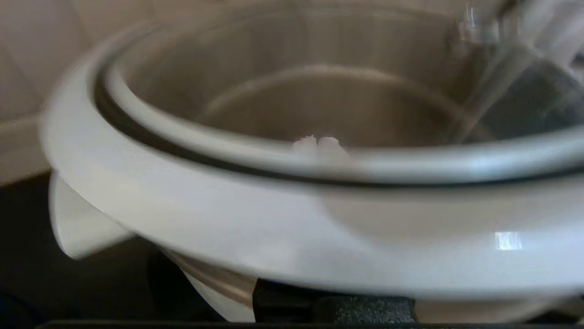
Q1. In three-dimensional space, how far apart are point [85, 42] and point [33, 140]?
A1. Around 136 millimetres.

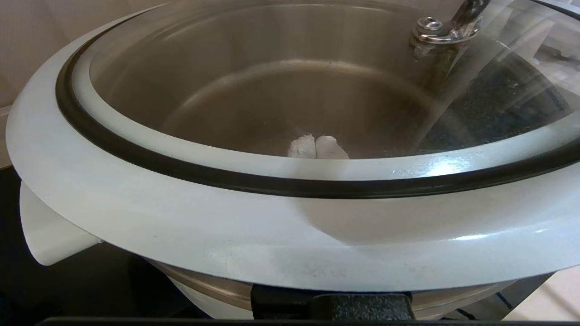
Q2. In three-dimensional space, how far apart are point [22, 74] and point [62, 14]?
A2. Around 84 millimetres.

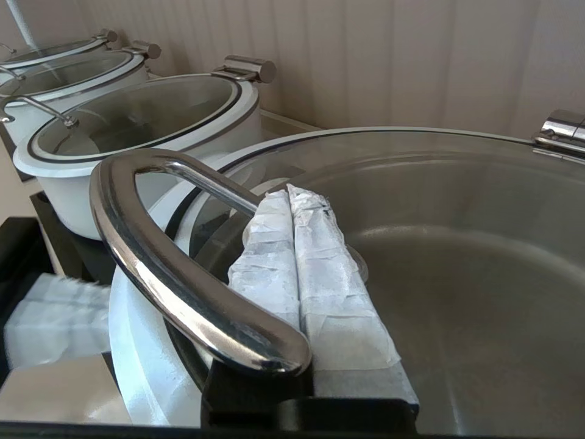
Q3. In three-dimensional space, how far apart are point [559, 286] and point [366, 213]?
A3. Around 137 millimetres.

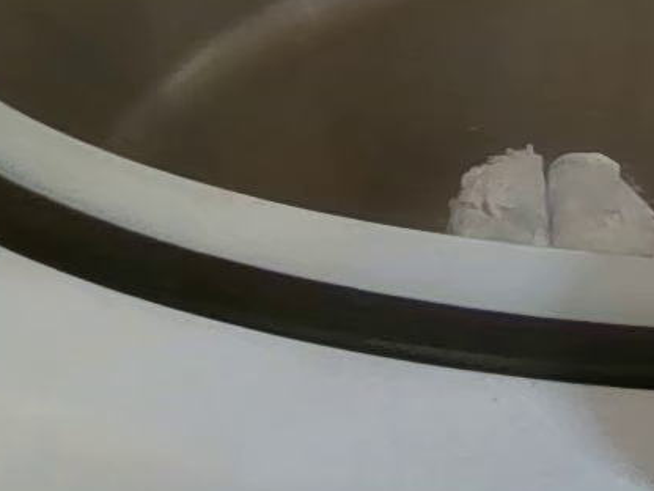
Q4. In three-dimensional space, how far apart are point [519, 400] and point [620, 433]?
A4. Around 8 millimetres.

